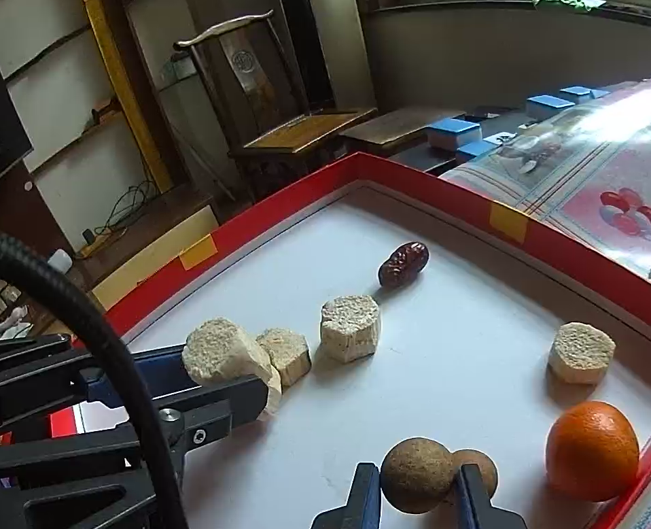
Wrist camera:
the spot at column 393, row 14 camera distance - 1619 mm
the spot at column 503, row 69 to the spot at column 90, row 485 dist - 1624 mm
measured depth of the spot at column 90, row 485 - 76 mm
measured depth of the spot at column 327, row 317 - 185 mm
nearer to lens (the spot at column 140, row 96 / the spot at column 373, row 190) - The spot at column 373, row 190
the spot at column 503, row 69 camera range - 1332 mm
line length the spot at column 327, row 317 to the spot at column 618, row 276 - 135 mm
